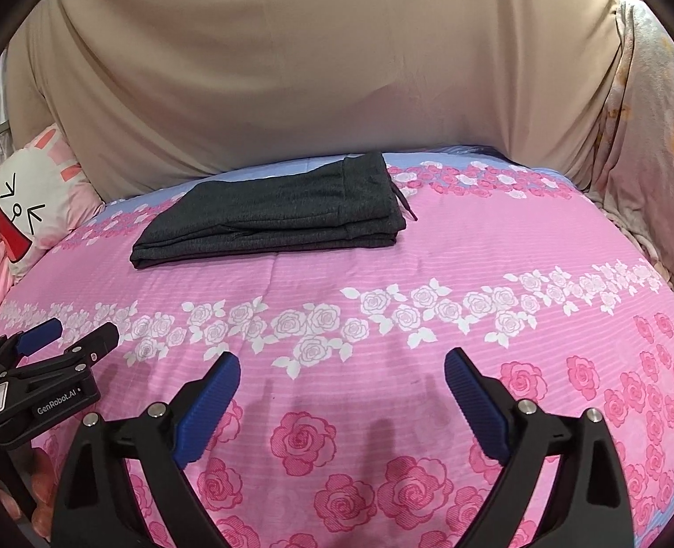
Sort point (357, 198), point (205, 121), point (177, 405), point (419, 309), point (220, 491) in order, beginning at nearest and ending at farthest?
1. point (177, 405)
2. point (220, 491)
3. point (419, 309)
4. point (357, 198)
5. point (205, 121)

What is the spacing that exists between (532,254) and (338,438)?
0.26m

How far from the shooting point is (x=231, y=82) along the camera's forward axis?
0.34 meters

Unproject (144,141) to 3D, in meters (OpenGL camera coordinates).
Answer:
(-0.416, 0.283, -0.423)

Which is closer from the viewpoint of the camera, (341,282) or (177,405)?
(177,405)

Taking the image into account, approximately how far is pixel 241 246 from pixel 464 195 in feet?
0.99

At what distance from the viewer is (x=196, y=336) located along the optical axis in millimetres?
190

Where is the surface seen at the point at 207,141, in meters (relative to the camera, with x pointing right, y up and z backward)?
(-0.255, 0.260, -0.443)

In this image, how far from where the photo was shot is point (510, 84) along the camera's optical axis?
0.33 m

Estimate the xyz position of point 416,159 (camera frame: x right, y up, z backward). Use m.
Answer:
(0.145, 0.210, -0.453)

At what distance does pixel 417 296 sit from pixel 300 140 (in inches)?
15.21

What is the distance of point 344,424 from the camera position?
0.14 m

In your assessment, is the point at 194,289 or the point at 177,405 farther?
the point at 194,289

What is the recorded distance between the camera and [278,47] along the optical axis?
11.75 inches

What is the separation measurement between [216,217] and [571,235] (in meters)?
0.43

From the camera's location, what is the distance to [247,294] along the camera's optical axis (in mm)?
224

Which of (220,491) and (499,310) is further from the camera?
(499,310)

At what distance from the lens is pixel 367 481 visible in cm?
10.7

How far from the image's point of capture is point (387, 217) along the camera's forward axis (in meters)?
0.25

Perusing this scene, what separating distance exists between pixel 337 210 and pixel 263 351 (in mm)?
140

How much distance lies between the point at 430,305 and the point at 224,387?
15.6 centimetres

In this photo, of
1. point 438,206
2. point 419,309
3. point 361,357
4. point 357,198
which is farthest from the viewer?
point 438,206

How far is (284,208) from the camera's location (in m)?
0.27
